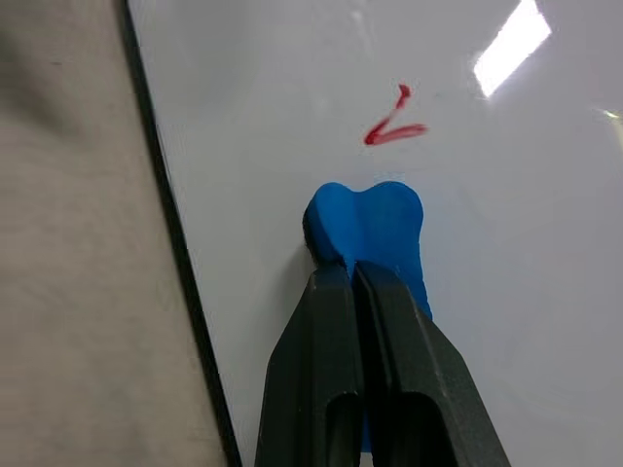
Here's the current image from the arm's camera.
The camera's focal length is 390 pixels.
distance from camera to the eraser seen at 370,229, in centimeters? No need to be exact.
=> 12cm.
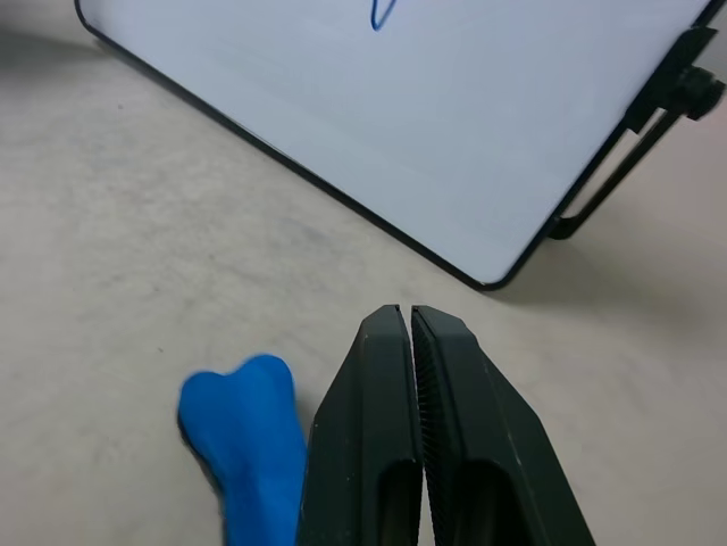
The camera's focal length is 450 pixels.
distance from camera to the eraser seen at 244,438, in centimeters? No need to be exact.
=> 14cm.
